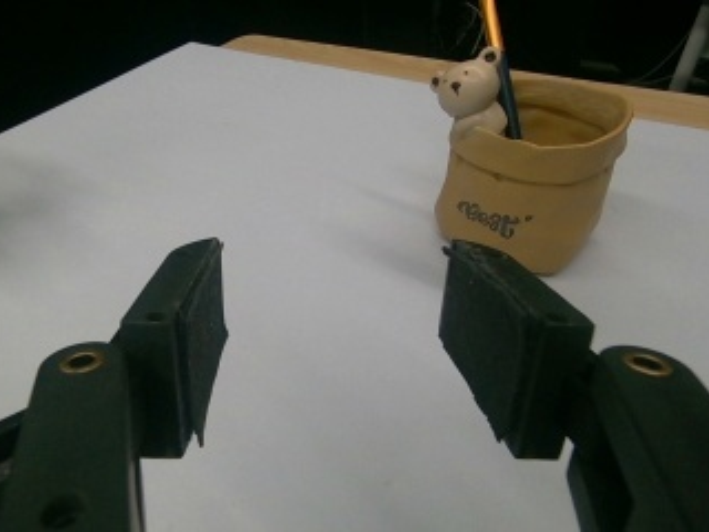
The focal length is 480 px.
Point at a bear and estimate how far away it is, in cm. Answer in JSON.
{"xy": [464, 85], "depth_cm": 21.7}
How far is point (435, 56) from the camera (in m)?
1.697
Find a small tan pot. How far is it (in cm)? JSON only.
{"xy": [519, 202], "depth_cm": 22.7}
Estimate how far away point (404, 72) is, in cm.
52.8
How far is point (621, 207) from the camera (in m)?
0.283
